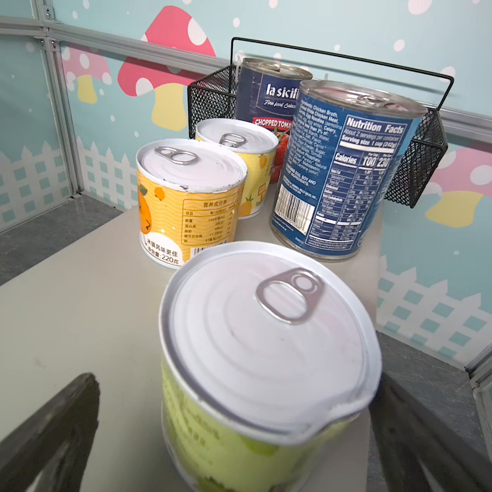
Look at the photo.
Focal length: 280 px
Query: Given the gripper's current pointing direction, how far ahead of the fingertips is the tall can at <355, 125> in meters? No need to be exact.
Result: 0.11 m.
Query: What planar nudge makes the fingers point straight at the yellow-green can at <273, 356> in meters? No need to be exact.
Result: Right: 0.01 m and up: 0.02 m.
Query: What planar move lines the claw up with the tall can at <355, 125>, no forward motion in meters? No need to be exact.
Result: Right: 0.08 m and up: 0.07 m.
